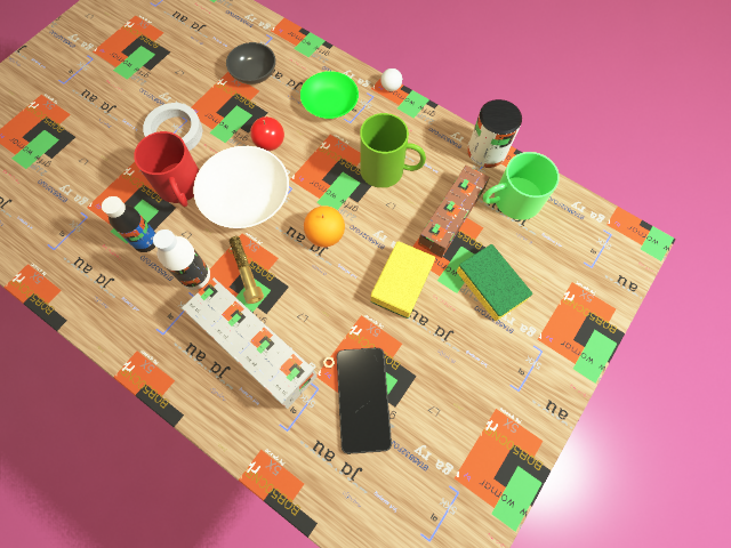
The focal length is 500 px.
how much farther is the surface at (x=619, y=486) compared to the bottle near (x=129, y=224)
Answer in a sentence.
The difference in camera distance, the surface at (x=619, y=486) minus the bottle near (x=129, y=224), is 0.824m.
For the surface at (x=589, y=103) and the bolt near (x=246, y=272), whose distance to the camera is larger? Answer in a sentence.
Seen from the camera, of the surface at (x=589, y=103) and the bolt near (x=246, y=272) the further one is the surface at (x=589, y=103).
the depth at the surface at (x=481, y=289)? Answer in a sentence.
The camera's distance to the surface at (x=481, y=289) comes out to 0.831m.
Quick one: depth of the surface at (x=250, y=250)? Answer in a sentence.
Seen from the camera, the surface at (x=250, y=250) lies at a depth of 0.886m.
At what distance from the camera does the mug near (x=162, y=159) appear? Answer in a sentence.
The distance from the camera to the mug near (x=162, y=159) is 0.919m.
